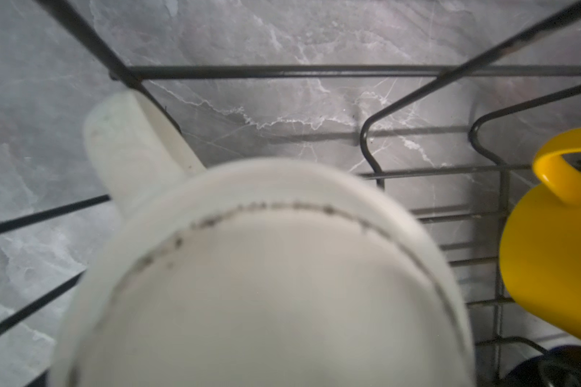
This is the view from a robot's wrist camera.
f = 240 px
Relative to my fingers, the yellow mug seen at x=539, y=238 is on my right.
Along the gripper's pointing direction, the yellow mug seen at x=539, y=238 lies ahead of the fingertips by 3.5 cm.
